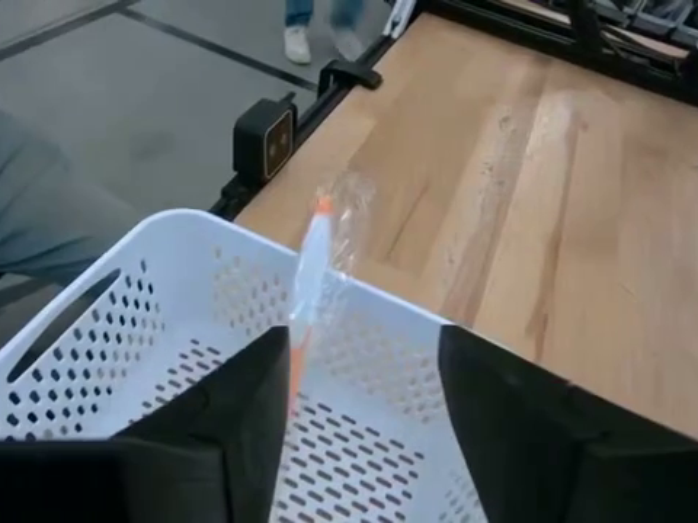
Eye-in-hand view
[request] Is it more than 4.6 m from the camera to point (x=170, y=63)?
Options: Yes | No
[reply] No
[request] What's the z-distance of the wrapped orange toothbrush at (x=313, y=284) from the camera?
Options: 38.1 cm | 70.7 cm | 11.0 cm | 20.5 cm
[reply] 20.5 cm
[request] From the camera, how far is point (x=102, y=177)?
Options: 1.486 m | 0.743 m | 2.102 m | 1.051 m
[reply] 1.486 m
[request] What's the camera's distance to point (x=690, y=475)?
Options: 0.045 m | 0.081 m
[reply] 0.045 m
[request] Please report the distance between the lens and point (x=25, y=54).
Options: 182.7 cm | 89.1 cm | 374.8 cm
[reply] 182.7 cm
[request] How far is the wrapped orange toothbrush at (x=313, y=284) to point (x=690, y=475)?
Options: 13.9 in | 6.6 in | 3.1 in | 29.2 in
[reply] 6.6 in
